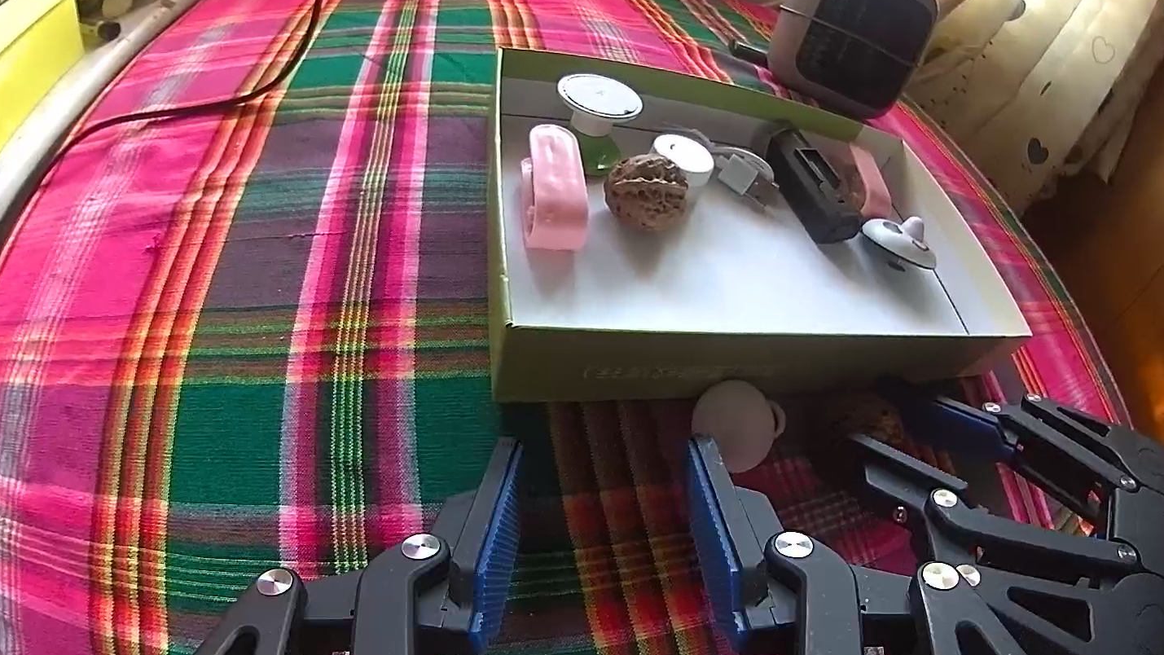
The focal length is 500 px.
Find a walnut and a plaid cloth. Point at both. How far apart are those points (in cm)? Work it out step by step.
Walnut: pixel (646, 192), depth ≈ 16.8 cm
Plaid cloth: pixel (221, 369), depth ≈ 11.6 cm
Offset across the image ≈ 14.0 cm
Depth offset = 16.8 - 11.6 = 5.2 cm
Distance = sqrt(offset across the image^2 + depth offset^2) = sqrt(14.0^2 + 5.2^2) = 14.9 cm
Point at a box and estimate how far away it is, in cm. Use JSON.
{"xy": [727, 295], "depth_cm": 18.1}
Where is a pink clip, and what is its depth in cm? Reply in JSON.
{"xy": [555, 203], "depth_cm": 15.3}
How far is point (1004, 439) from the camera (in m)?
0.13
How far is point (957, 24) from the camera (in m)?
0.49
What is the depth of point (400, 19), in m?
0.26
